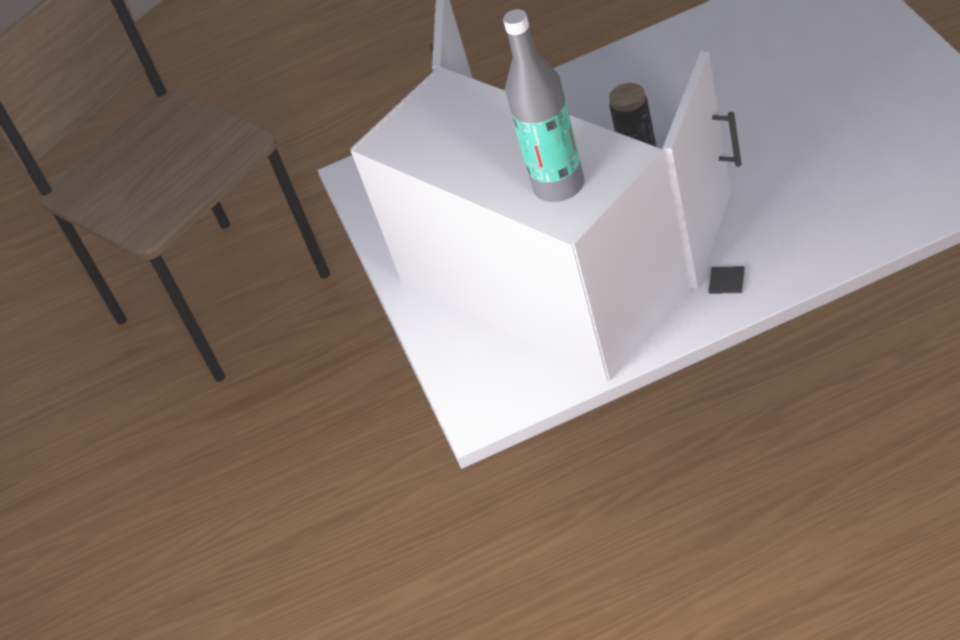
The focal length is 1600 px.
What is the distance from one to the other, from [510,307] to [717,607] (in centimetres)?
98.3

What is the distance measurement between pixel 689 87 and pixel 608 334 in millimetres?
384

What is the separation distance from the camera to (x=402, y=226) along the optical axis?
2513 millimetres

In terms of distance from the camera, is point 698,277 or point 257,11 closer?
point 698,277

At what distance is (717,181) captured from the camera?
8.334 ft

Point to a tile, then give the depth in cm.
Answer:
(726,280), 249.4 cm

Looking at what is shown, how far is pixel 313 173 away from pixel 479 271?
75.60 inches

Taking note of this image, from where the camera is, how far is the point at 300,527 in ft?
11.48

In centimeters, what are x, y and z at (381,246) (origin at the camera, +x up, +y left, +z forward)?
(12.5, 16.8, 273.3)

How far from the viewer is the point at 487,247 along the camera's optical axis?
7.783 feet

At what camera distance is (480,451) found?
2.40 m

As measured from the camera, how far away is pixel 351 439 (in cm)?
363.4

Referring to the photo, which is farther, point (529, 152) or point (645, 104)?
point (645, 104)

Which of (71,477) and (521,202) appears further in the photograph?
(71,477)

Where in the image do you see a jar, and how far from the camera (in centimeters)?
(631, 113), 264.8 centimeters

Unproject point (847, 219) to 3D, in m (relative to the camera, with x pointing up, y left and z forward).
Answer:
(0.159, -0.581, 2.531)

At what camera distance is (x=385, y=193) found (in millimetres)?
2472

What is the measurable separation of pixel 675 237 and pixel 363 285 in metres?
1.65

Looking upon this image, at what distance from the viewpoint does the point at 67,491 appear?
3.73 m
